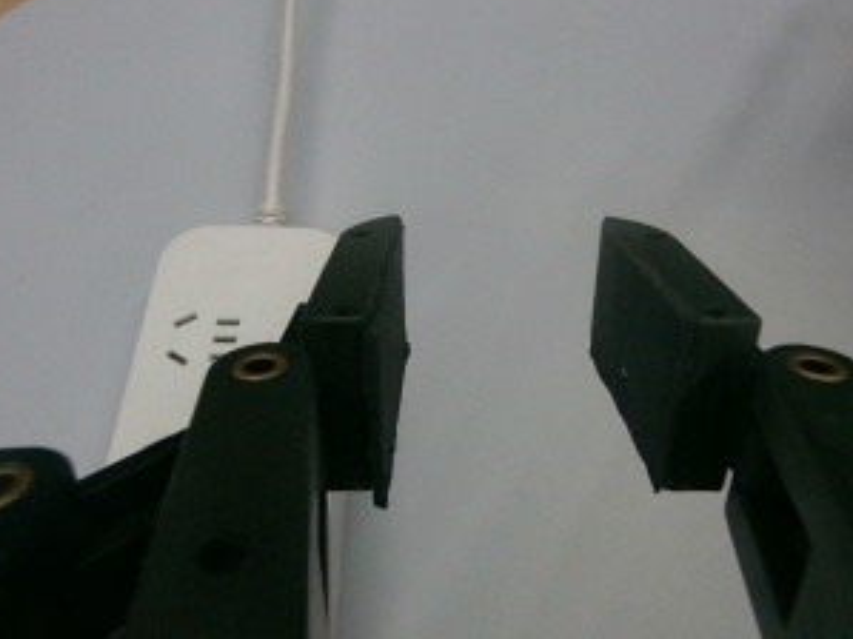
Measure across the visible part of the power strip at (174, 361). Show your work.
Real size ~ 9.4 cm
Opposite edges: (106, 460), (268, 225)
Size in pixels = sqrt((268 - 106)**2 + (460 - 225)**2) = 285 px
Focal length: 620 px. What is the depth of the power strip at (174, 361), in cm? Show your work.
Distance from the camera = focal length * real size / size in pixels = 620 * 9.4 / 285 = 20.4 cm
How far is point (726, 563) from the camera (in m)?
0.21
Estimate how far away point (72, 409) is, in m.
0.22
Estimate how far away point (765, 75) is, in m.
0.33
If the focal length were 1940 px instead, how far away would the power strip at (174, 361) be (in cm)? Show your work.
Distance from the camera = focal length * real size / size in pixels = 1940 * 9.4 / 285 = 64.0 cm
